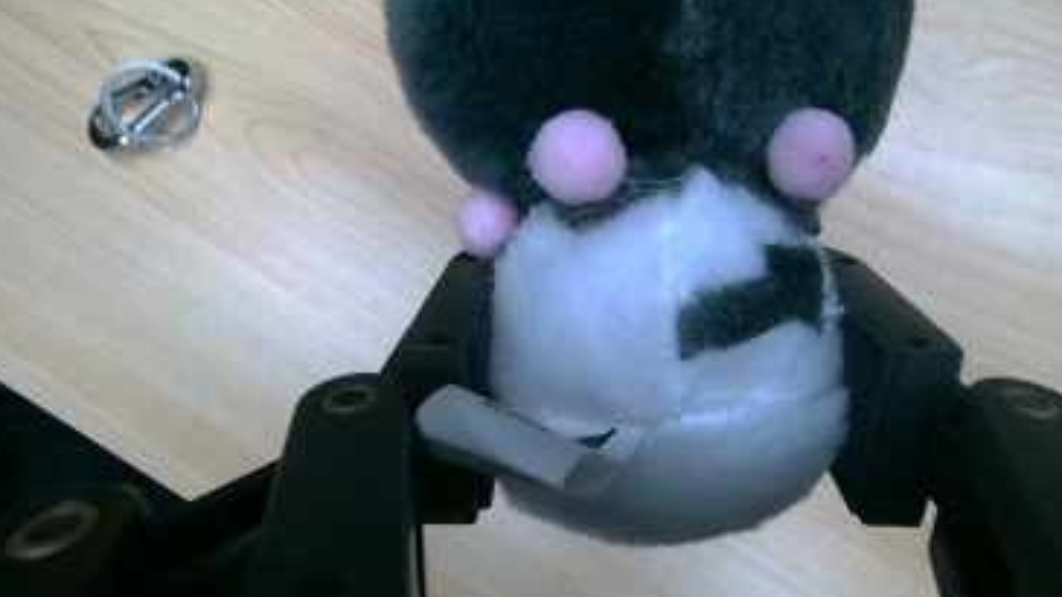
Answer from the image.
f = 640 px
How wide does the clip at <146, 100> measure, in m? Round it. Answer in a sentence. Width-wise, the clip at <146, 100> comes in at 0.04 meters.
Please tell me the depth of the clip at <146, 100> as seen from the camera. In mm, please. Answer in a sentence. Looking through the camera, the clip at <146, 100> is about 244 millimeters away.
